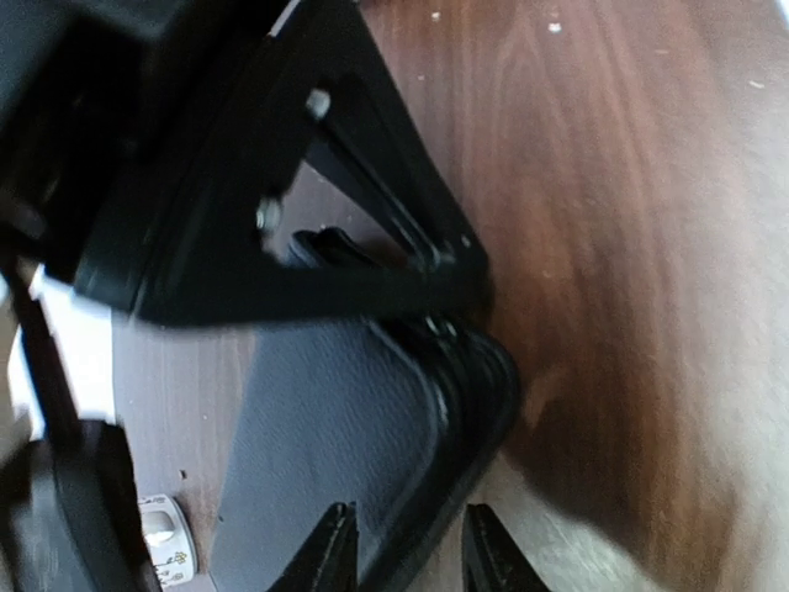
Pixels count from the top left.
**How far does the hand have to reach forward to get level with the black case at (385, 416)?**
The black case at (385, 416) is 1.9 centimeters ahead.

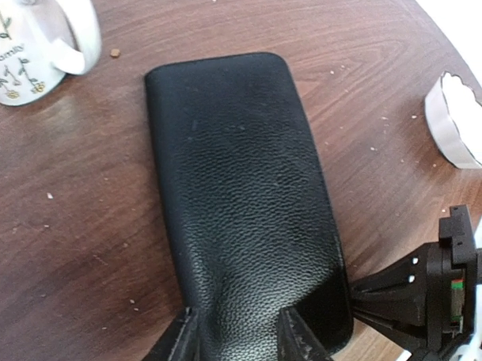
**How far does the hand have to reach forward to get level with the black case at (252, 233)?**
The black case at (252, 233) is 6.1 centimeters ahead.

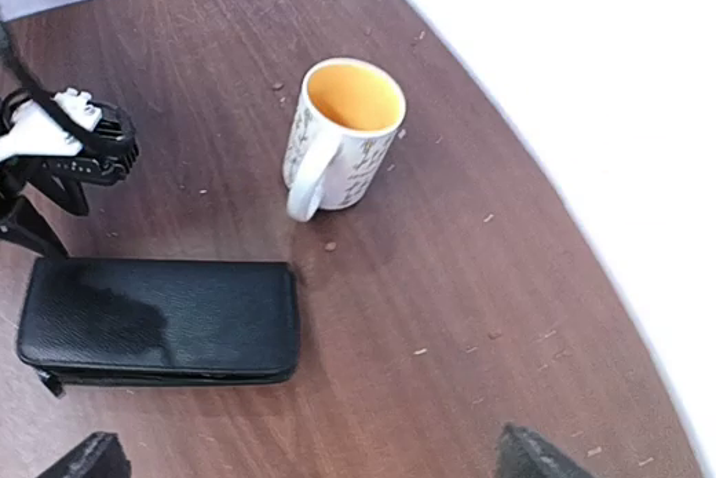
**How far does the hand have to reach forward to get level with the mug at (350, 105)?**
The mug at (350, 105) is 36.5 centimeters ahead.

